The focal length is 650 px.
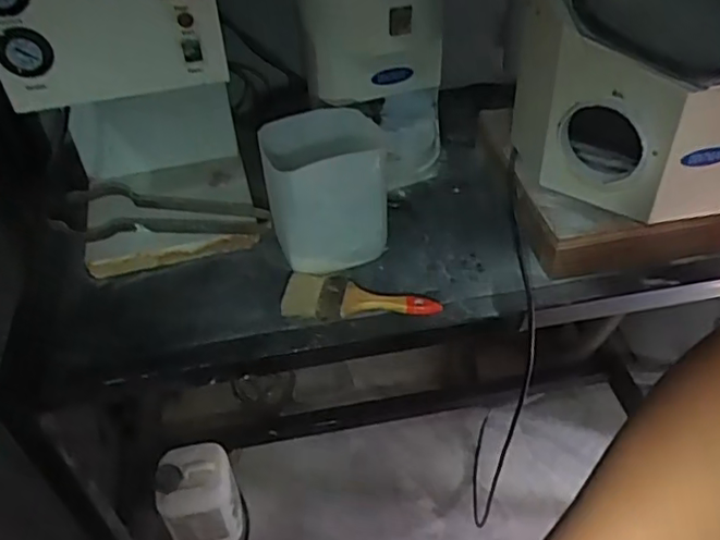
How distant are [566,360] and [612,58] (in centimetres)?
87.5

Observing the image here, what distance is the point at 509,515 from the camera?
1350 mm

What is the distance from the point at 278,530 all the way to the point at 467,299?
80.2 centimetres

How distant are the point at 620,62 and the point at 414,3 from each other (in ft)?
0.885

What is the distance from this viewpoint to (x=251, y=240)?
90.4 cm

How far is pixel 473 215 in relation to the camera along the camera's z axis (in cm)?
99.0

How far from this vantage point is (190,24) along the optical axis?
70.2cm

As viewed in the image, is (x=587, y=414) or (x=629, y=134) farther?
(x=587, y=414)

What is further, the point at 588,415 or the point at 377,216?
the point at 588,415

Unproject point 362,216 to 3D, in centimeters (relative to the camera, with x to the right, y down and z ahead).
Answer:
(0.3, -6.8, 82.6)

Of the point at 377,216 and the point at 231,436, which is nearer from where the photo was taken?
the point at 377,216

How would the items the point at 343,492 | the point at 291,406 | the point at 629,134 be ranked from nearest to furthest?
the point at 629,134
the point at 343,492
the point at 291,406

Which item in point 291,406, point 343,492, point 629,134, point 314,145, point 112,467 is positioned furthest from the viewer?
point 291,406

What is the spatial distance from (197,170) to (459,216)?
1.333 feet

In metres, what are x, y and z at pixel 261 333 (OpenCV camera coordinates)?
(-0.121, 0.078, 0.805)

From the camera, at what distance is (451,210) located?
39.25 inches

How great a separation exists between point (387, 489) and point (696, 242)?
0.844 m

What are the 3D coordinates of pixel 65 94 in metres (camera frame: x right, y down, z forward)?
(-0.327, -0.196, 0.727)

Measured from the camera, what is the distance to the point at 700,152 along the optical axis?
738 mm

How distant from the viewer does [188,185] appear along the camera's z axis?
976mm

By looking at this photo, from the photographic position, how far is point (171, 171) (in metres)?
1.002

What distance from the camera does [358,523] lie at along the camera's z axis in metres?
1.357

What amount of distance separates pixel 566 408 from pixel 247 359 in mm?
963
